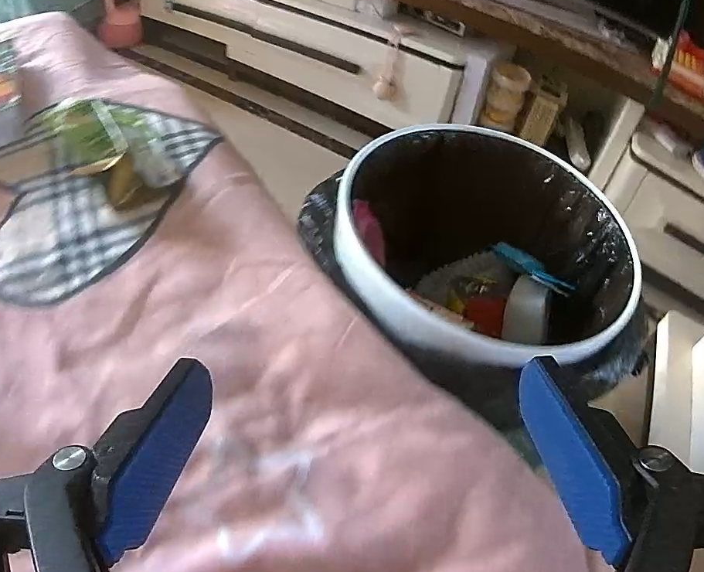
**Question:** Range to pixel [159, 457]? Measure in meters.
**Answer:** Pixel [159, 457] sits about 0.088 meters away.

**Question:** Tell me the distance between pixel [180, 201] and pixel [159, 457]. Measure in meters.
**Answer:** Best guess: 0.218 meters.

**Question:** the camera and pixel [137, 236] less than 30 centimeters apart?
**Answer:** Yes.

